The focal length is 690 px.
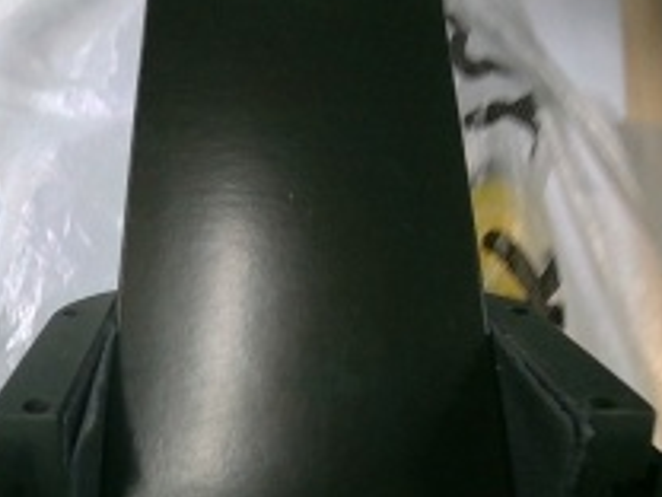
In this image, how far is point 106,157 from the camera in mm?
204

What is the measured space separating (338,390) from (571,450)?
2.7cm

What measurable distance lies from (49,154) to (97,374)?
14.1 cm

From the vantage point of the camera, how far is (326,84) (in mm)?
115

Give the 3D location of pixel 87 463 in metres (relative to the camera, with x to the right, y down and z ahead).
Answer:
(-0.027, 0.024, 0.073)

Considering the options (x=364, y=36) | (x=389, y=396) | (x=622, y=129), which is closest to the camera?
(x=389, y=396)

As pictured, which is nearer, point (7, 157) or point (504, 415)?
point (504, 415)

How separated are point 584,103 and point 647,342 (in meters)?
0.09

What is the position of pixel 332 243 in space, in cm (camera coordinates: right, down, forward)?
(0.0, -0.1, 9.6)

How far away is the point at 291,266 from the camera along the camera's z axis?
93 millimetres

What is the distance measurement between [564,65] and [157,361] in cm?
22.0

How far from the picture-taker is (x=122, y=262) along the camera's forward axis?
0.09 m

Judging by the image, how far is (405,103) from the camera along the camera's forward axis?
4.49 inches

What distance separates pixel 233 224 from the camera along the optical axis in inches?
3.76

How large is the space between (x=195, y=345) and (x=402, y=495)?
0.101 feet

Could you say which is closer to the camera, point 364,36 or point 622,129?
point 364,36

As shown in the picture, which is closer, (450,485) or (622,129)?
(450,485)

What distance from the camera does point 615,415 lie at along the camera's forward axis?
2.89 inches

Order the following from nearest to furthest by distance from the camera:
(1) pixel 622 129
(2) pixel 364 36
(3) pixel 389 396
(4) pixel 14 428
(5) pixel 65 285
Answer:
(4) pixel 14 428 < (3) pixel 389 396 < (2) pixel 364 36 < (5) pixel 65 285 < (1) pixel 622 129

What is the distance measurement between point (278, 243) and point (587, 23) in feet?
0.73

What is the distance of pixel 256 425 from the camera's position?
0.271 feet

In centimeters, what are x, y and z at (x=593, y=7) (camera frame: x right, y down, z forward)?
(9.5, -8.9, 28.1)

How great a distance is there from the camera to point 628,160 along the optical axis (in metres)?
0.26
